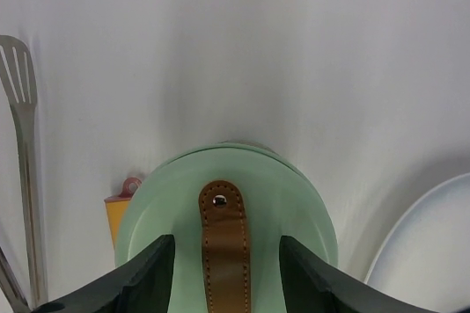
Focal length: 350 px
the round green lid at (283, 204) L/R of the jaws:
right
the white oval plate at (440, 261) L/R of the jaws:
right
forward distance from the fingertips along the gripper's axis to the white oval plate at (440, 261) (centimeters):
7.4
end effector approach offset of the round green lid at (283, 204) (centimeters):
1.6
